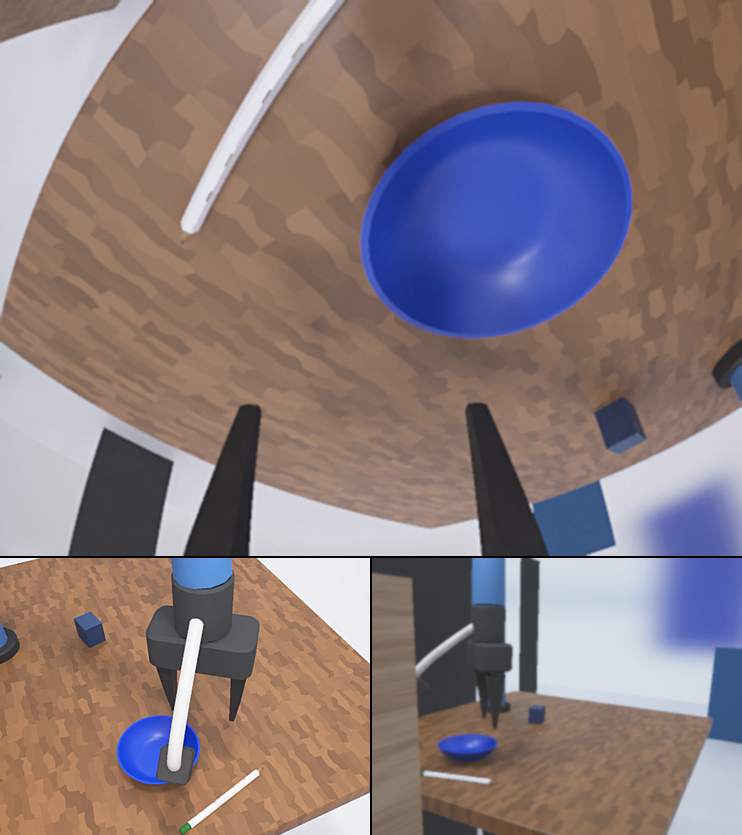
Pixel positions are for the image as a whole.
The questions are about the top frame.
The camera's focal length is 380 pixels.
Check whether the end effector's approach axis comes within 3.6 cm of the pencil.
No
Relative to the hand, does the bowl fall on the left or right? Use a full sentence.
To center on the bowl, the arm must translate right.
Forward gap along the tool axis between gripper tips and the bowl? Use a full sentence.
The approach-axis offset between the TCP and the bowl is 8.1 cm.
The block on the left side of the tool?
No
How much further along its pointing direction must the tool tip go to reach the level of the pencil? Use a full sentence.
Moving straight along its axis, the tool tip reaches the level of the pencil after 7.6 cm.
